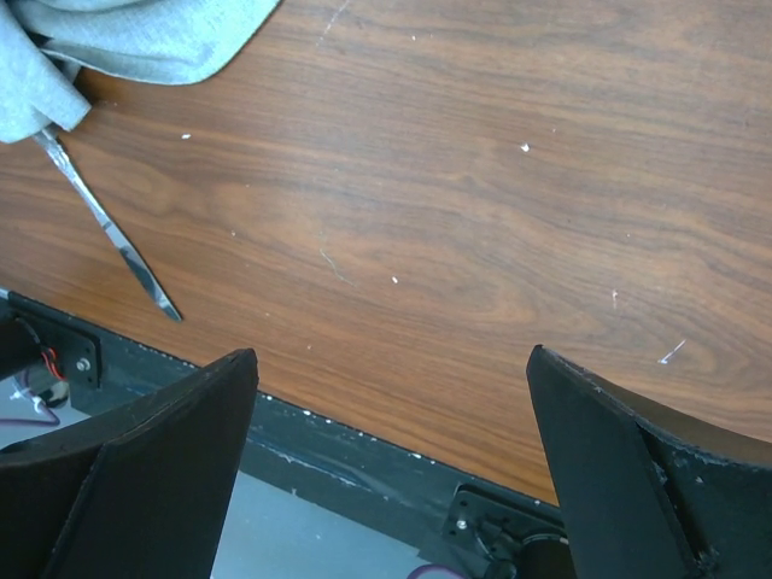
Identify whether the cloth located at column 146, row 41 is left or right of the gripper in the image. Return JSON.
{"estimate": "left"}

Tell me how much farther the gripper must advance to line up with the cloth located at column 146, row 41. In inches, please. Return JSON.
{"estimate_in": 11.9}

